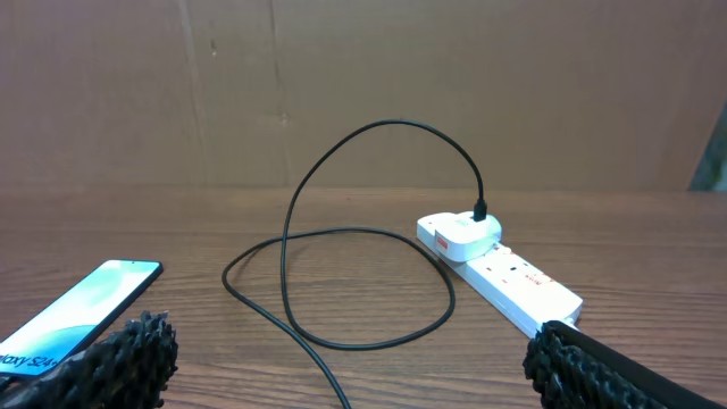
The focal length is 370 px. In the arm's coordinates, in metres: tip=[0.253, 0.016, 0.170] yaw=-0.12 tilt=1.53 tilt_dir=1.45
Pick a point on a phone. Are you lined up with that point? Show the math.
Phone: at (64, 328)
Where the gripper would land if lowered straight down: below the picture
Gap right in the picture ≈ -0.280 m
Gap up in the picture ≈ 0.179 m
Picture right, in the arm's axes = (cos(yaw), sin(yaw)) = (cos(-0.12), sin(-0.12)) = (0.993, -0.120)
Picture up, in the arm's axes = (-sin(yaw), cos(yaw)) = (0.120, 0.993)
Move = gap right · picture right + gap up · picture up = -0.280 · (0.993, -0.120) + 0.179 · (0.120, 0.993) = (-0.257, 0.211) m
New position = tip + move = (0.253, 0.016) + (-0.257, 0.211) = (-0.004, 0.227) m
Distance to move = √((-0.257)² + 0.211²) = 0.333 m
Lined up (within 0.02 m)? 0.333 ≥ 0.02, so no
